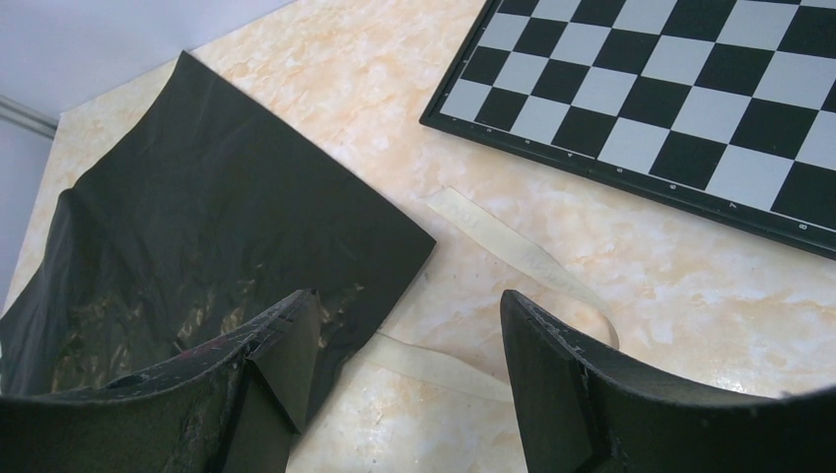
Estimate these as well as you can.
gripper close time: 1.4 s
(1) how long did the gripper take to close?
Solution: The gripper took 1.4 s to close.
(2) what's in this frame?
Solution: Two dark gripper fingers over a marble-patterned surface with a black sheet of material, a pale strip of ribbon or tape, and a black-and-white checkered board.
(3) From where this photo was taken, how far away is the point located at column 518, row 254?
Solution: 13.1 inches
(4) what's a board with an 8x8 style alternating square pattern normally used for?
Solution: Playing chess or checkers.
